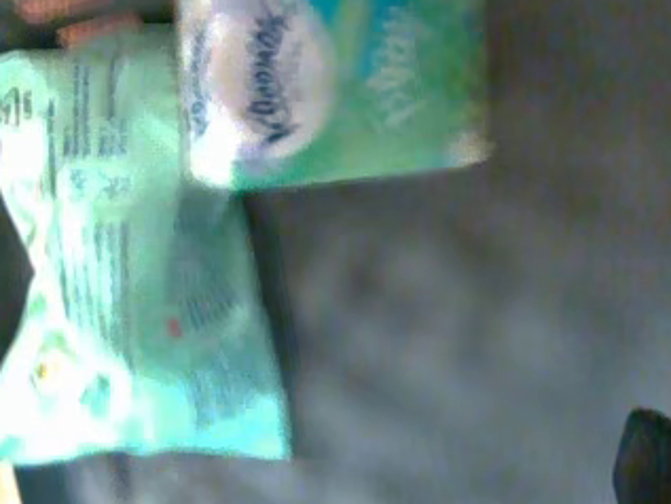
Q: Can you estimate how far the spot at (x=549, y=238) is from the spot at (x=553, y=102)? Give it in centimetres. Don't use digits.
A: Four centimetres
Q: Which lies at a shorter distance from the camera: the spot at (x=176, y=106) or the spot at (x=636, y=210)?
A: The spot at (x=176, y=106)
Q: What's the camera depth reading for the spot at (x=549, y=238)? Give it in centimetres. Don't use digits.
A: Twenty centimetres
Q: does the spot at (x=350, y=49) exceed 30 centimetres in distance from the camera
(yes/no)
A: No
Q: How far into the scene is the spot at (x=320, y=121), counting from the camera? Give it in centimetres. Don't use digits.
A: Fifteen centimetres
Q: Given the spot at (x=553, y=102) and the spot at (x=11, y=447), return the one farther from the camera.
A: The spot at (x=553, y=102)
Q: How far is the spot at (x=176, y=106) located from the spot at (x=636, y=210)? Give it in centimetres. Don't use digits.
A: Thirteen centimetres
